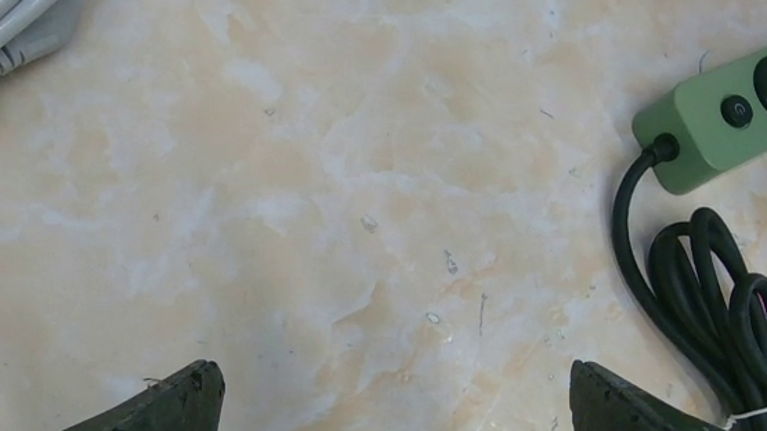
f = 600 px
Is the green power strip located at x=748, y=105 the wrong answer to 'which is more to the left in this image, the green power strip located at x=748, y=105 or the plug located at x=49, y=33?'
A) yes
B) no
Answer: A)
Which way, right or left in the camera's view, would the green power strip located at x=748, y=105 move if kicked on the side turned away from the plug located at x=49, y=33?
A) left
B) right
Answer: A)
